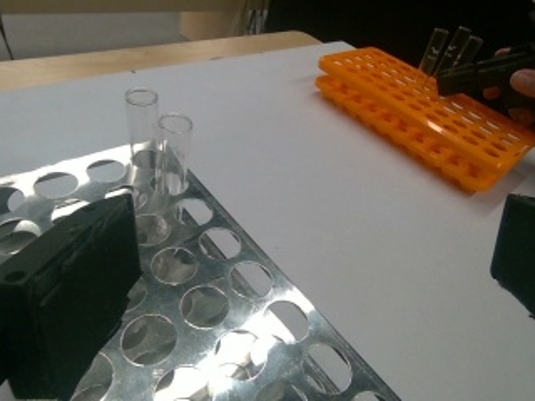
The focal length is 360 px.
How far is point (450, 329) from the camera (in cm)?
24.6
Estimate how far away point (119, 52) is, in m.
0.481
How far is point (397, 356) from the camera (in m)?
0.223
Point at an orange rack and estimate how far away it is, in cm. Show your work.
Location: (460, 137)
Opposite edges: (321, 59), (511, 167)
Apparent span = sqrt((511 - 321)^2 + (167 - 59)^2) = 219 px
True span: about 23.8 cm
Depth = focal length * true span / apparent span = 360 * 23.8 / 219 = 39.1 cm
